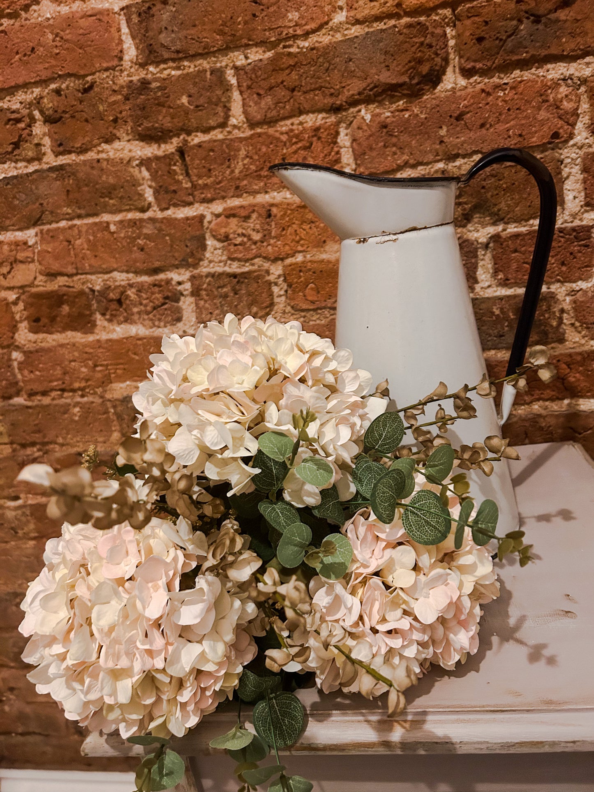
**Question:** how wide the white flower cluster at (257,401) is in cm?
**Answer:** 17.0

**Question:** Planning a pinch grasp on the white enamel pitcher: how wide is it in cm?
**Answer:** 19.2

**Question:** The pitcher spout, length end to end in cm?
**Answer:** 14.8

**Question:** How long is the pitcher rim from one end to the other in cm?
**Answer:** 14.6

**Question:** If you measured the longest edge of the white enamel pitcher and of the curved handle at (536,255), which would be greater?
**Answer:** white enamel pitcher

**Question:** How far does the brick at (466,123) extend at its longest in cm?
**Answer:** 24.2

